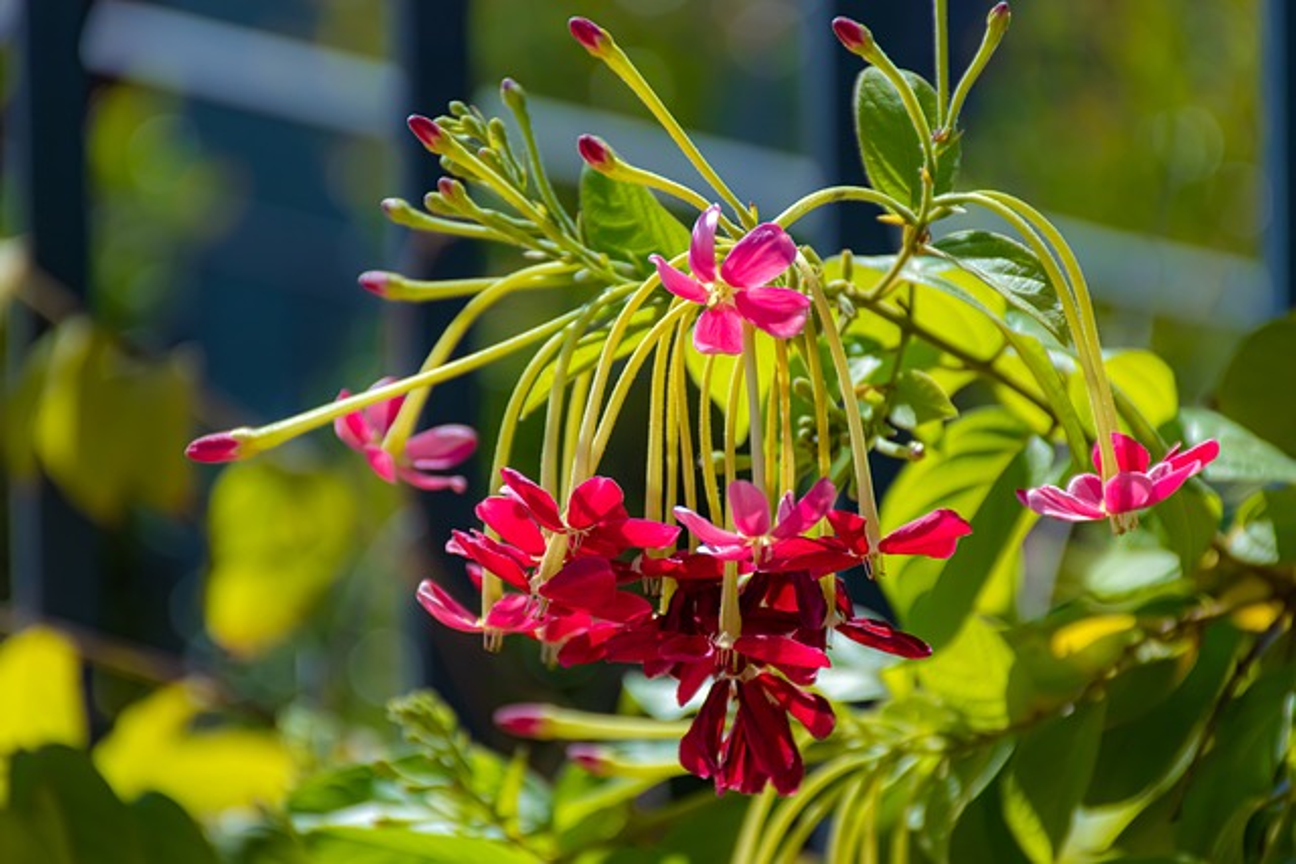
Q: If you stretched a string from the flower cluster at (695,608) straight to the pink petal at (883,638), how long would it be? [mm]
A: That's roughly 31 millimetres.
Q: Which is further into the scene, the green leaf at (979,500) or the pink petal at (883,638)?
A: That's the green leaf.
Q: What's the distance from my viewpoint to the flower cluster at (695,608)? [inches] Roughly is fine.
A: About 17 inches.
